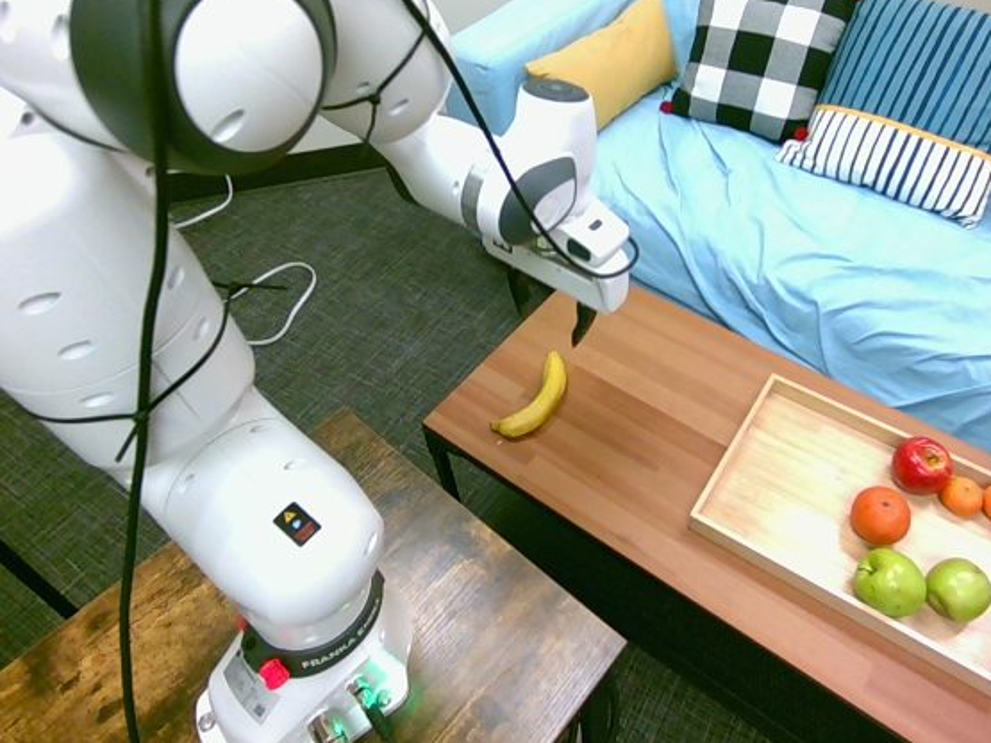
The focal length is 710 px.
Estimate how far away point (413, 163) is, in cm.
71.0
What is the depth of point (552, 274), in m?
0.88
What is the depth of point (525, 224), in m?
0.69
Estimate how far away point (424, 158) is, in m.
0.71
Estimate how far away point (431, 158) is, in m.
0.71
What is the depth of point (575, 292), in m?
0.87
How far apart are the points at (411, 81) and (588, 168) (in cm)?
31.7
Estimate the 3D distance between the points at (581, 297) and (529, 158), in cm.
22.6
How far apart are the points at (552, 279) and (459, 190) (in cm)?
21.4
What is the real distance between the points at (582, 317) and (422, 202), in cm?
25.8
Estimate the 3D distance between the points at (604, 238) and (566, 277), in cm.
8.5
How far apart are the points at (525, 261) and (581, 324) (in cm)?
10.6
